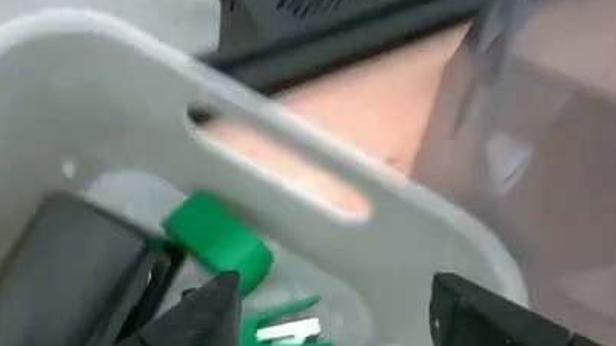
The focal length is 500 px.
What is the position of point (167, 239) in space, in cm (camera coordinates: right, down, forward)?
(-4.9, 2.3, 17.1)

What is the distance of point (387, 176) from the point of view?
0.386ft

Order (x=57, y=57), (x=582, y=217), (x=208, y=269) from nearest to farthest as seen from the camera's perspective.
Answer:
(x=57, y=57)
(x=208, y=269)
(x=582, y=217)

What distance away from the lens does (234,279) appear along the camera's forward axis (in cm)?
9.9

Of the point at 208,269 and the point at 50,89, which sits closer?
the point at 50,89

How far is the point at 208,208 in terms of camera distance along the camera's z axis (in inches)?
6.52

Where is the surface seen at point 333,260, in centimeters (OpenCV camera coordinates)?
(0.9, 3.2, 17.8)

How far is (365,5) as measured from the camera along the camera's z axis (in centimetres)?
21.1

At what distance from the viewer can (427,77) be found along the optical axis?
8.91 inches

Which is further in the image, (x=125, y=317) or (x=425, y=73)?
(x=425, y=73)

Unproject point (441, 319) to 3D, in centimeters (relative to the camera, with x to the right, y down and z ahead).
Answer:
(2.7, 2.9, 9.9)

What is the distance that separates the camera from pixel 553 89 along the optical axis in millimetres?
240

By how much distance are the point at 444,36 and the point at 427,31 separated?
0.013 m

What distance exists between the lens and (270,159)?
0.200 m

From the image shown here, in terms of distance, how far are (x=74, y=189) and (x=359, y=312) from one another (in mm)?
114

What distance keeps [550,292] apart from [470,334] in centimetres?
13.9

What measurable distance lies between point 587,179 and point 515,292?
140 mm

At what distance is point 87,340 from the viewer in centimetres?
11.6

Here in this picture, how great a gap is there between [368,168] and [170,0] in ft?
3.837

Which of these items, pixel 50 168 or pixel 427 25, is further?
pixel 427 25

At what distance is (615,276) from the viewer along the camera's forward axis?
21.3 centimetres

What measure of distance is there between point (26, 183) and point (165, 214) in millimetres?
49

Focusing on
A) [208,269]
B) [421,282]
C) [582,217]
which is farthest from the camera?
[582,217]
